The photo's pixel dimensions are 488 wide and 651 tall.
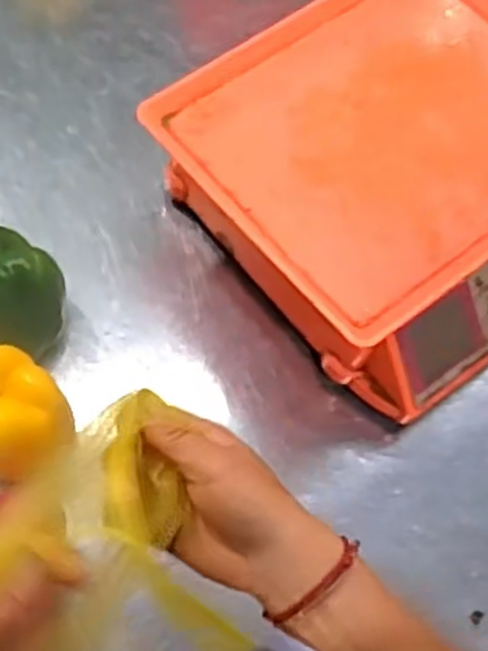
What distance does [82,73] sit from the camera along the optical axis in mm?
739

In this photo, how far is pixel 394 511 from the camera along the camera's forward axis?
0.609 metres

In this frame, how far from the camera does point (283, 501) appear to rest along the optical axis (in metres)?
0.400

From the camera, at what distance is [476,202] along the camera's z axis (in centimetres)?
58.2

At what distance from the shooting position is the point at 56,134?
0.705m

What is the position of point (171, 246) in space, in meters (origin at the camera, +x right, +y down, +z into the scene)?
(-0.062, -0.066, 0.675)

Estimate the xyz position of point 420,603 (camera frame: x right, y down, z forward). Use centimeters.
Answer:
(12.1, 19.4, 58.7)

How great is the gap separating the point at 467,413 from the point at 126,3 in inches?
19.46

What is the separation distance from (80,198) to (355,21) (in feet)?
0.849

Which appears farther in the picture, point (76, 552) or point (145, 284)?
point (145, 284)

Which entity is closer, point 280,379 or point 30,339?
point 30,339

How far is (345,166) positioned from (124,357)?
8.53 inches

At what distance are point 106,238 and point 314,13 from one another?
0.238 m

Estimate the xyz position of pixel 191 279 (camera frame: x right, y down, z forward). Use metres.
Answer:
(-0.044, -0.038, 0.663)

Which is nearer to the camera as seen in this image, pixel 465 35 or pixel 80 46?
pixel 465 35

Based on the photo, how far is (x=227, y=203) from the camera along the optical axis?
22.18 inches

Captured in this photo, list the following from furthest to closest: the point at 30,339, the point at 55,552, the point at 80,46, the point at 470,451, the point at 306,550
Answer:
1. the point at 80,46
2. the point at 470,451
3. the point at 30,339
4. the point at 306,550
5. the point at 55,552

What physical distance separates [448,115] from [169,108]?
0.206 m

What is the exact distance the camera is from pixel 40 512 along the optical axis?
0.360 m

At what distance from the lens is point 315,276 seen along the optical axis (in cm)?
54.3

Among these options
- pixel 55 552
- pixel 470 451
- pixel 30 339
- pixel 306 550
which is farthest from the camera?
pixel 470 451

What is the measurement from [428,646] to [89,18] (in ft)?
2.067

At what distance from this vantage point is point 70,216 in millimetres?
669
